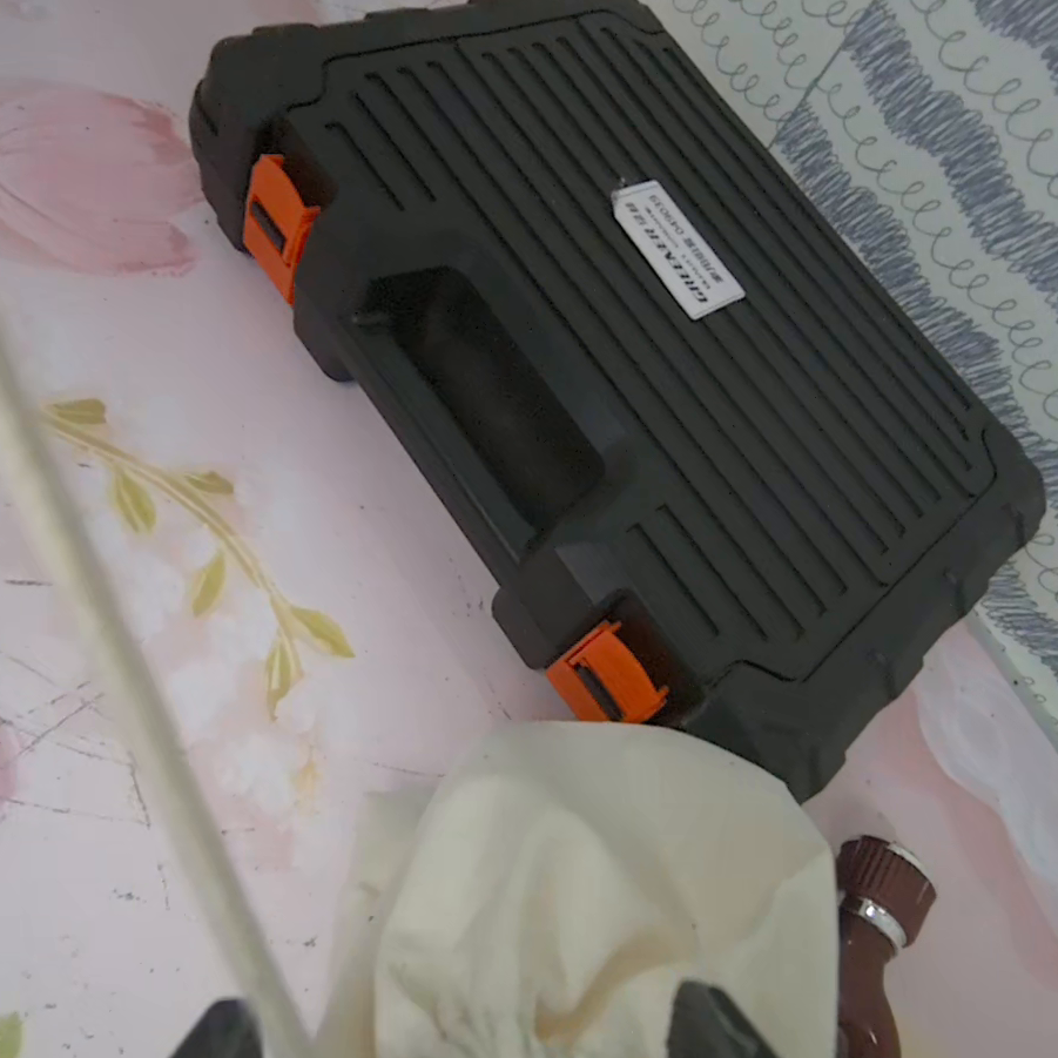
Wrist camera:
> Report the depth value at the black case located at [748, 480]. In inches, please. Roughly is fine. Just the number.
13
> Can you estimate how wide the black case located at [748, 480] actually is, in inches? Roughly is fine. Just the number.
14
